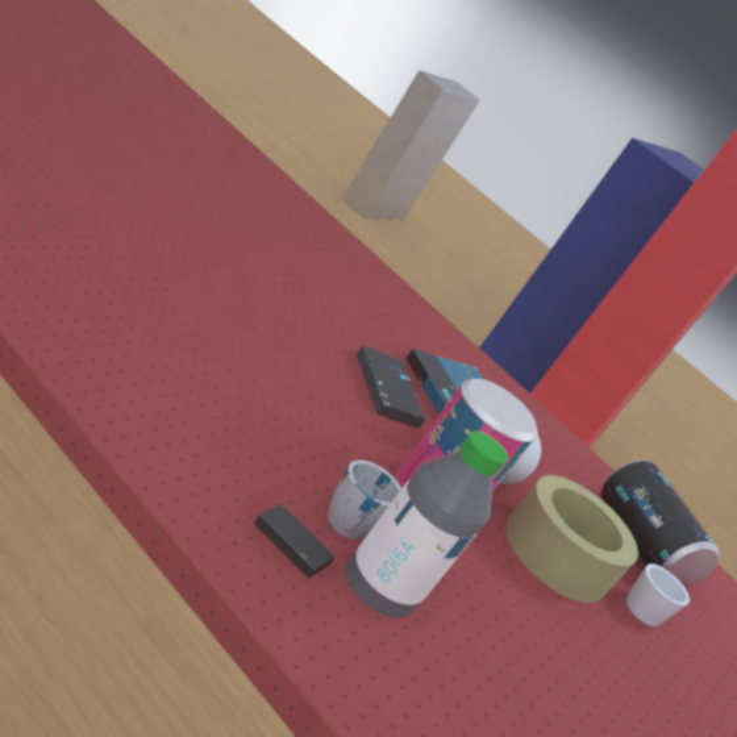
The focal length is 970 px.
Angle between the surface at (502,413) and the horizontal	0 degrees
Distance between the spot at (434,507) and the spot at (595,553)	23.6 centimetres
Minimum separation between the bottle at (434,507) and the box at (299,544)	1.4 centimetres
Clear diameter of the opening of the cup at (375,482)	4.1 centimetres
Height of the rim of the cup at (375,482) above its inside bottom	3.7 centimetres
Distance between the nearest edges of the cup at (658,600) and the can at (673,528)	2.1 centimetres
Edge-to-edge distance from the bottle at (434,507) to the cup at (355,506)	0.7 centimetres
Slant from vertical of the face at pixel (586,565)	0 degrees
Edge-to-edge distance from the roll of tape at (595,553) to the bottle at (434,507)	15.1 centimetres
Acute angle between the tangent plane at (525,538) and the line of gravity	0 degrees
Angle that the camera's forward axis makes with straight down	65 degrees
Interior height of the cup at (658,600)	3.0 centimetres
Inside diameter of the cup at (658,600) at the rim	4.1 centimetres
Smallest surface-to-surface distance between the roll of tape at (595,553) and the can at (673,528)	5.5 centimetres
